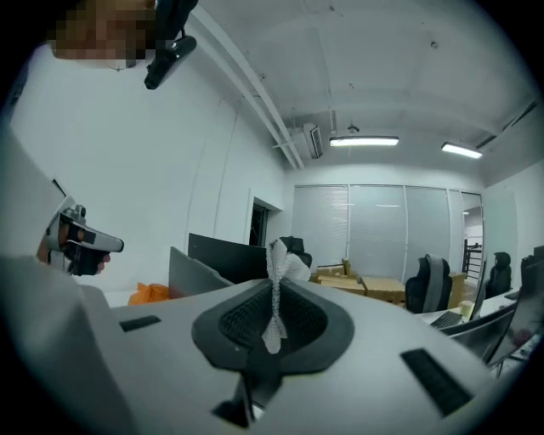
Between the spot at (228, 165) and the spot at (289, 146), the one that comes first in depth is the spot at (228, 165).
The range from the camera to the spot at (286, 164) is 311 centimeters.
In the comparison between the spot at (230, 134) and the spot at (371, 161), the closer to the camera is the spot at (230, 134).
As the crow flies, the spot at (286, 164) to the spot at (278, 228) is 161 centimeters.
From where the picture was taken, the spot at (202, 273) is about 27 centimeters away.
